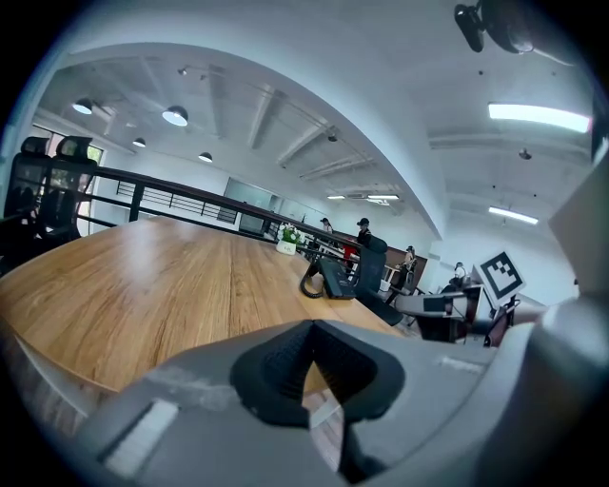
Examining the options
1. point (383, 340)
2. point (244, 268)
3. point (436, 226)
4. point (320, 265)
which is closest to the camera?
point (383, 340)

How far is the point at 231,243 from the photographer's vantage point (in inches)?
27.24

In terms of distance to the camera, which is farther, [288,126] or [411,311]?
[288,126]

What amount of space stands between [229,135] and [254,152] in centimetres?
107.7

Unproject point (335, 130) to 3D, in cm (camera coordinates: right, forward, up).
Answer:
(59.9, 252.3, 244.9)

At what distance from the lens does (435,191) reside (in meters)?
2.383

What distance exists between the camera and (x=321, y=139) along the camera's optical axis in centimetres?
320.6

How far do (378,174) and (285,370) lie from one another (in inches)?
180.79

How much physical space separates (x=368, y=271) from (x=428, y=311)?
147.0cm

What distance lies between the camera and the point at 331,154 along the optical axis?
371.7 cm

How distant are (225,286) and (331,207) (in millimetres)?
5753

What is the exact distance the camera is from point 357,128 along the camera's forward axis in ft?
4.053

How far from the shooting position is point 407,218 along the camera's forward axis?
4309mm

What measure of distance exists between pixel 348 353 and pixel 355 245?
160.6 cm

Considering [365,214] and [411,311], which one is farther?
[365,214]

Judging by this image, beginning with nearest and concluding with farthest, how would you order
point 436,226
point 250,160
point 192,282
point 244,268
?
point 192,282
point 244,268
point 436,226
point 250,160

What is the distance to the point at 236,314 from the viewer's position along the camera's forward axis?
262 mm

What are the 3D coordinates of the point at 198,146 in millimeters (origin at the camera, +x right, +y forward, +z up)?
(-3720, 3638, 3464)

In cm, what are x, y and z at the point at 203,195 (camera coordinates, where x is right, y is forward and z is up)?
(-71.4, 83.5, 35.4)

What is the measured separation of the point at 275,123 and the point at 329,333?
458.8 centimetres

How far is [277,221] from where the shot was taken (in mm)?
1085

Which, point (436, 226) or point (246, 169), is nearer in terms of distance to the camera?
point (436, 226)

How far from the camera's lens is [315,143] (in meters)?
3.436
